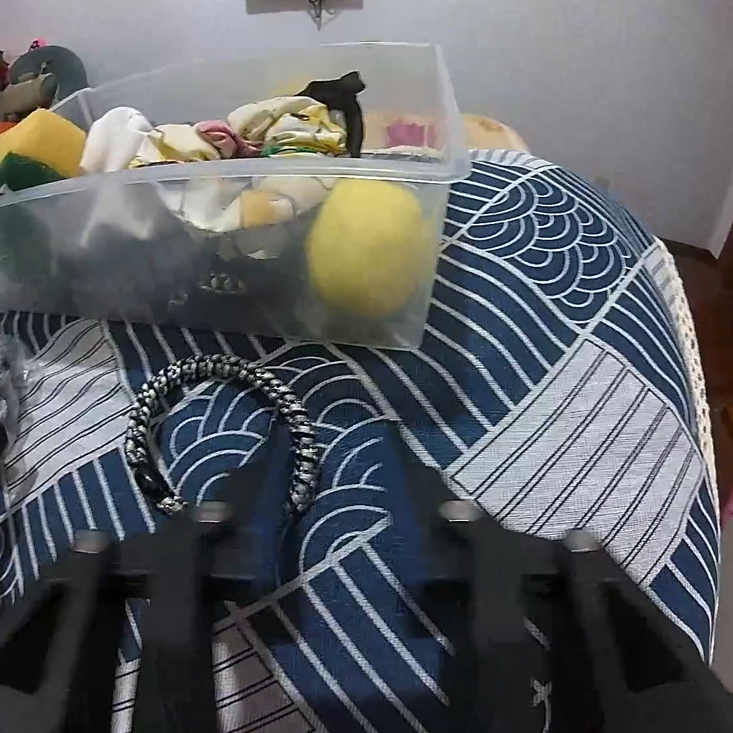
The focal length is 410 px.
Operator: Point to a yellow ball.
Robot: <367, 255>
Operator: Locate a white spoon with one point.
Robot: not in view
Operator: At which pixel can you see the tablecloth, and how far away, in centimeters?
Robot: <539, 361>, 12.8 cm
